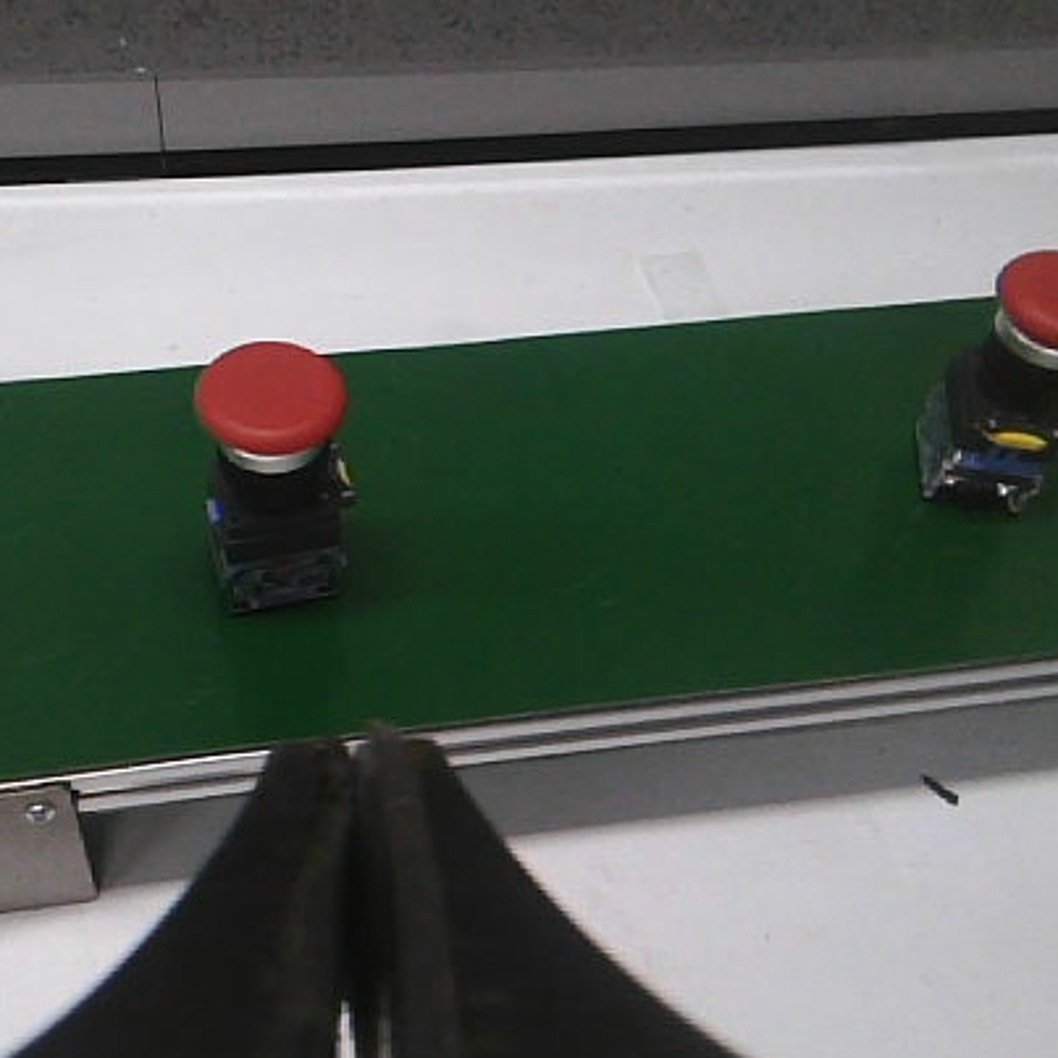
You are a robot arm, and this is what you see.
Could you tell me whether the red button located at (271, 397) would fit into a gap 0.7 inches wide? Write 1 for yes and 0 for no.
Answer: 0
